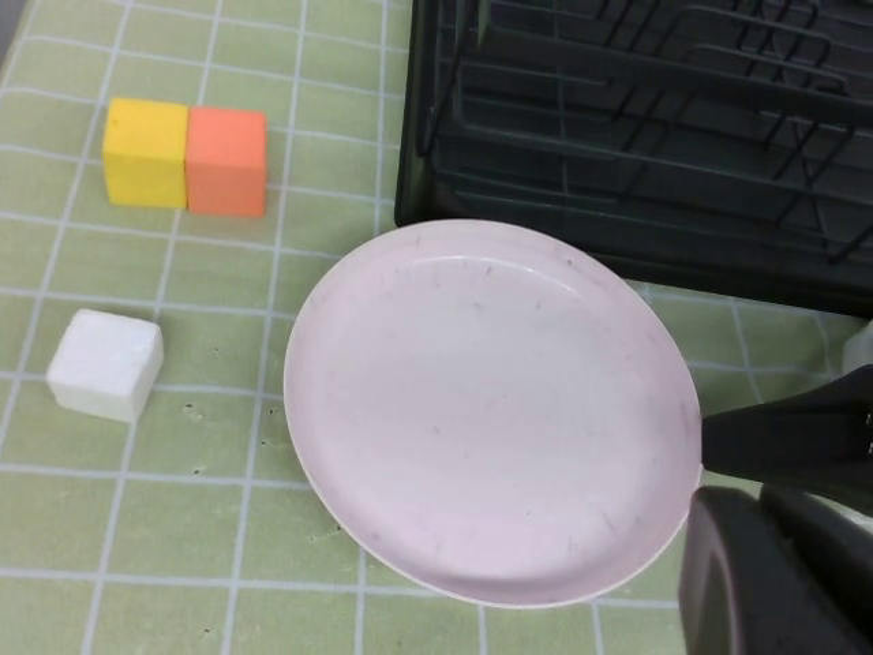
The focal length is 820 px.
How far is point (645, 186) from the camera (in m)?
0.45
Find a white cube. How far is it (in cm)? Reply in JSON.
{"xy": [107, 365], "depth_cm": 33.0}
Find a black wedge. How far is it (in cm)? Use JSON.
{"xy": [722, 440], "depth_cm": 35.8}
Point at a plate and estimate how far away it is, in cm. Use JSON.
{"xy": [490, 408], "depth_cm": 38.5}
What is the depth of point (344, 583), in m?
0.33
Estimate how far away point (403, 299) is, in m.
0.41
